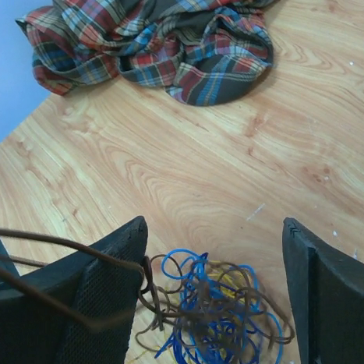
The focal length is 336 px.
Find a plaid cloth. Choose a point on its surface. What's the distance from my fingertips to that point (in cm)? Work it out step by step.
Where the fingertips would meet: pixel (215, 227), depth ≈ 14.9 cm
Plaid cloth: pixel (159, 37), depth ≈ 38.6 cm
Ahead = object depth − fingertip depth = 38.6 − 14.9 = 23.7 cm
Right of the fingertips ≈ -7.5 cm
Down from the fingertips ≈ -18.8 cm
Straight-line distance = √(ahead² + right² + down²) = √(23.7² + (-7.5)² + (-18.8)²) = 31.2 cm
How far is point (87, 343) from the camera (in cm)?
8.7
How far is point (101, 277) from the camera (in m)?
0.095
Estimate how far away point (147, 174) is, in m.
0.366
